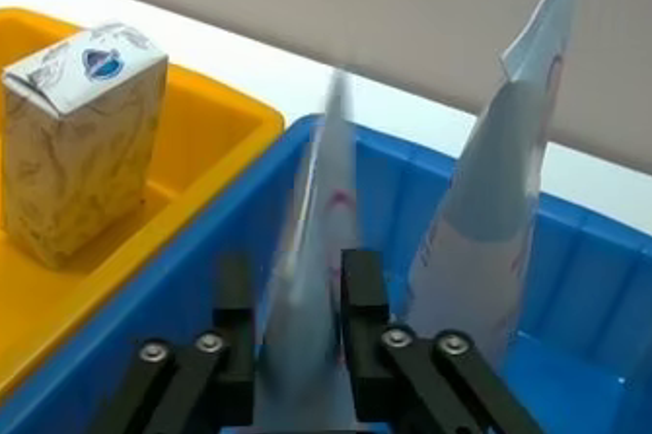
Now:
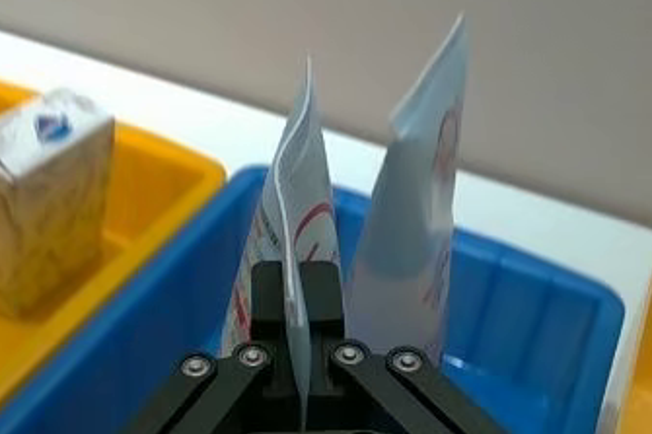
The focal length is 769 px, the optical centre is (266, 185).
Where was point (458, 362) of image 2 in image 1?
[531, 339]
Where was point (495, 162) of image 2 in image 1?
[563, 125]
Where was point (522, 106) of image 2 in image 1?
[599, 65]
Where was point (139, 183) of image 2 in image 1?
[189, 130]
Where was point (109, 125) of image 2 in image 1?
[162, 64]
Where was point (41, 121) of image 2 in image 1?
[90, 56]
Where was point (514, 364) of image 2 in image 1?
[589, 341]
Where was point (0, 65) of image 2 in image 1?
[40, 4]
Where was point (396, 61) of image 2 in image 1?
[463, 12]
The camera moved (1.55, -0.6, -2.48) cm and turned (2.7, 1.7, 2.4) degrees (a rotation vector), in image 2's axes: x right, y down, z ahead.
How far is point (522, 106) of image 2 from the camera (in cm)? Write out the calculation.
In image 1: (599, 65)
Lens distortion: small
With the camera's turn undone = (599, 65) rotated by (-2.7, -1.7, -2.4) degrees = (566, 90)
Shift in x = 566 − 522 = 44 px
Pixels from centre = 566 − 266 = 300 px
Depth = (focal length × move right − pixels from centre × move ahead) ÷ shift = (769 × 1.55 − 300 × (-2.48)) ÷ 44 = (1191.95 − (-744)) ÷ 44 = 1935.95 ÷ 44 = 44.0 cm
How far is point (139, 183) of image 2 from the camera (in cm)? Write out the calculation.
In image 1: (189, 130)
Lens distortion: small
With the camera's turn undone = (189, 130) rotated by (-2.7, -1.7, -2.4) degrees = (165, 170)
Shift in x = 165 − 139 = 26 px
Pixels from centre = 165 − 266 = -101 px
Depth = (focal length × move right − pixels from centre × move ahead) ÷ shift = (769 × 1.55 − (-101) × (-2.48)) ÷ 26 = (1191.95 − 250.48) ÷ 26 = 941.47 ÷ 26 = 36.2 cm
